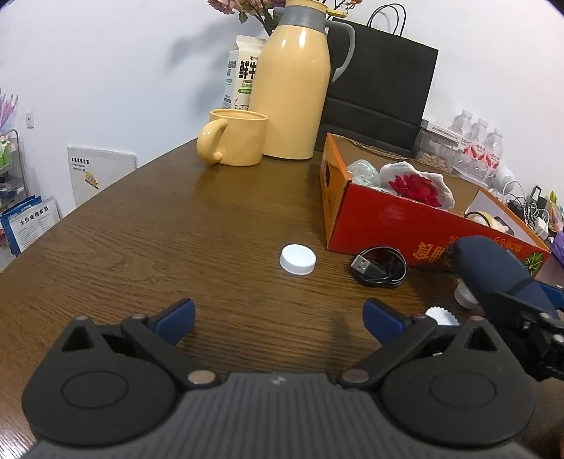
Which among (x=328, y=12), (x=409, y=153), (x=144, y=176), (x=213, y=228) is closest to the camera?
(x=213, y=228)

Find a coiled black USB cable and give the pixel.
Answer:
(379, 266)

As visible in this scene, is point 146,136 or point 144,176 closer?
point 144,176

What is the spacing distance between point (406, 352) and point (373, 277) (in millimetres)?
148

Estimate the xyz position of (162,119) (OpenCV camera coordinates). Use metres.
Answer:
(-0.375, -0.371, 0.725)

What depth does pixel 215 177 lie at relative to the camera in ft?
1.150

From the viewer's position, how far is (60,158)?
2.822 feet

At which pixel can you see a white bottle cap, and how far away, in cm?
(298,259), 21.5 cm

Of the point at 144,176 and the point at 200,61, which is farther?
the point at 200,61

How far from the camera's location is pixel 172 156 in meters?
0.395

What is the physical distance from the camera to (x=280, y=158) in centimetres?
46.6

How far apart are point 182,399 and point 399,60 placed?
65.4cm

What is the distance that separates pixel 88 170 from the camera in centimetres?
85.7

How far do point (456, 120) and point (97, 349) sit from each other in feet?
2.719

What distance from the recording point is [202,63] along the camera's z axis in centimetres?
61.9

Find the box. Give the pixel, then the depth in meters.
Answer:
(387, 226), 0.224 meters

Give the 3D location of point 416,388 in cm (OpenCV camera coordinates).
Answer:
(3.3, 3.7, 4.9)

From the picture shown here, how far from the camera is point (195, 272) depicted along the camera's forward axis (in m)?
0.195

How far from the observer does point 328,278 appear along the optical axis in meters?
0.218

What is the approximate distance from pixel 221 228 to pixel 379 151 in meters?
0.303

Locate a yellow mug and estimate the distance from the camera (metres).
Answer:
(235, 141), 0.374 metres
